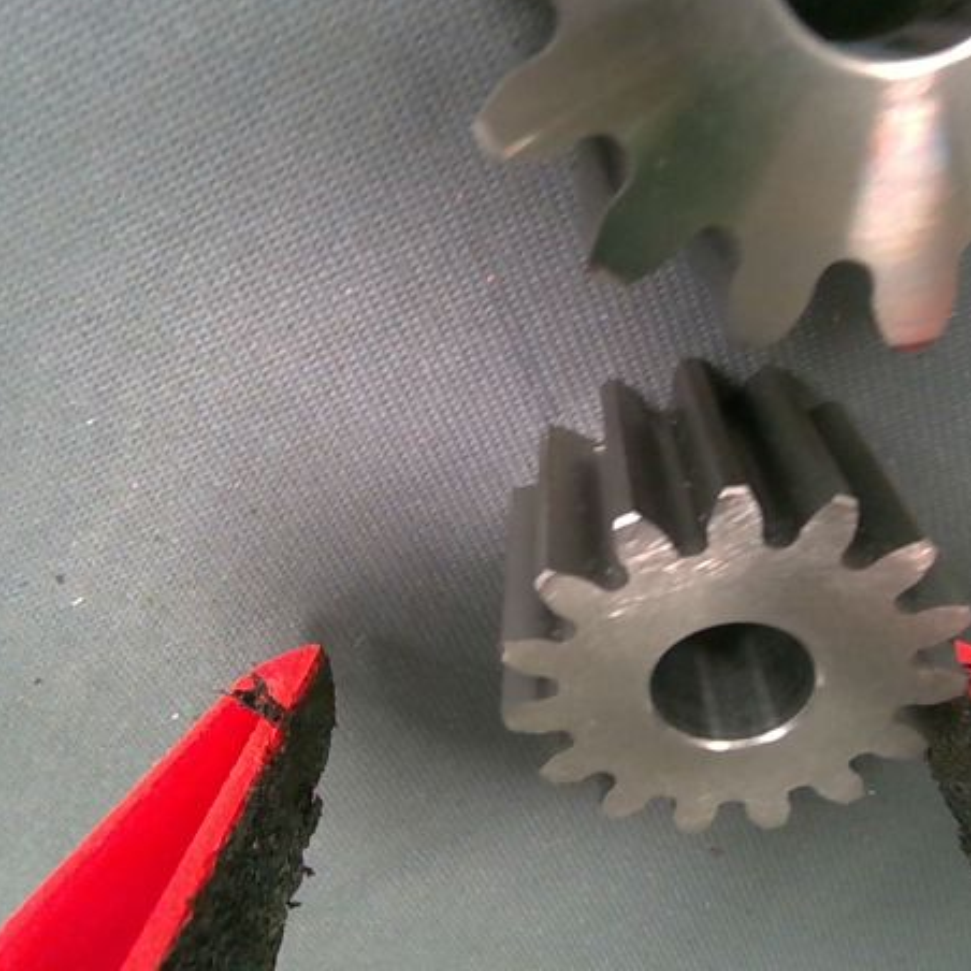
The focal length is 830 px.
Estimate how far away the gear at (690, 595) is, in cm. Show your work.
True span ≈ 4.1 cm
Endpoints: (508, 581), (969, 617)
Span in pixels = √((969 − 508)² + (617 − 581)²) = 462 px
Depth = focal length × true span ÷ span in pixels = 830 × 4.1 ÷ 462 = 7.4 cm
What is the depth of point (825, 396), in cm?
8.8
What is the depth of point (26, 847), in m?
0.125
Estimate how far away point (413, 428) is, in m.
0.090
